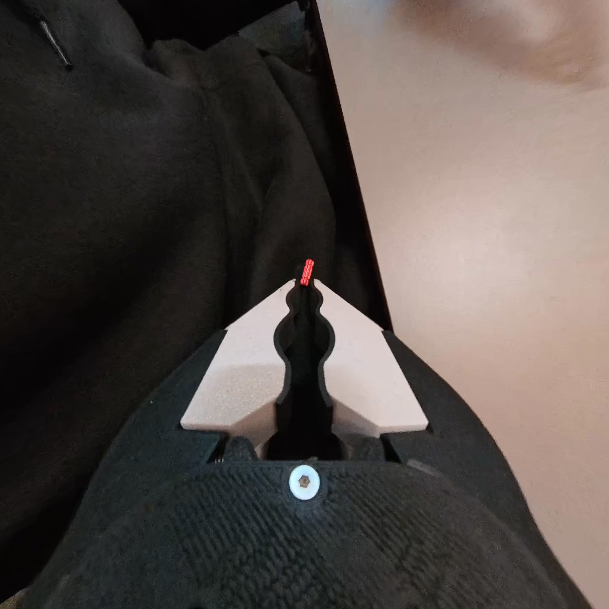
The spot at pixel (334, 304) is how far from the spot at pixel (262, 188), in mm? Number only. 90
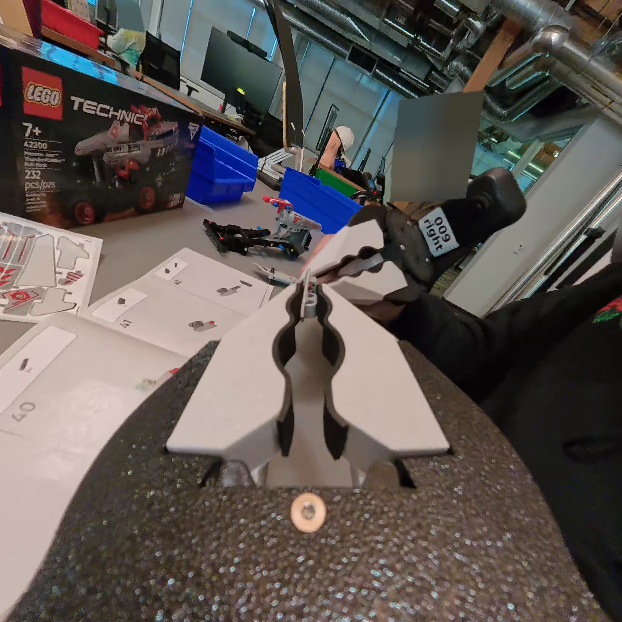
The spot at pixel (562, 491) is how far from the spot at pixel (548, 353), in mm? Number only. 150
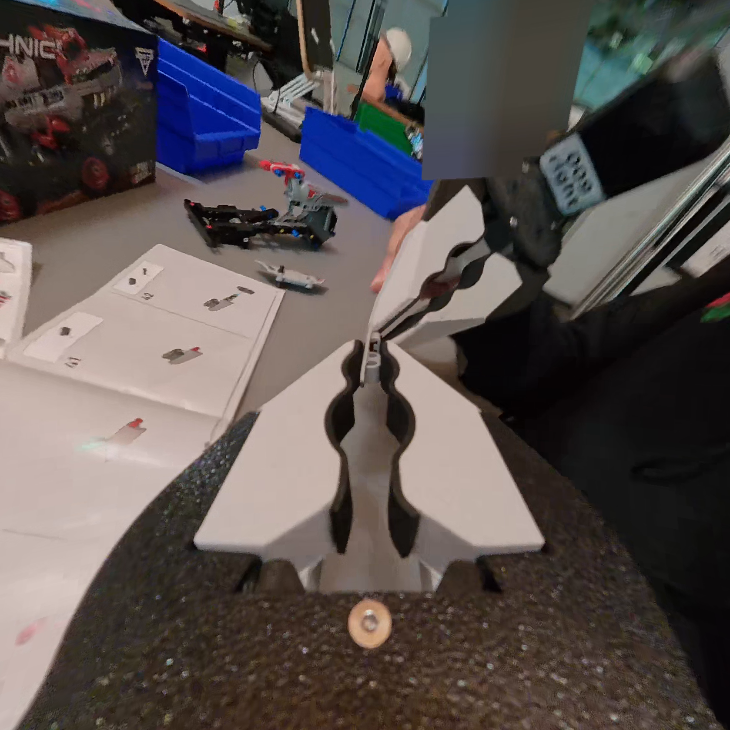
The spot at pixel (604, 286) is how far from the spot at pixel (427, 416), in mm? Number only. 4259
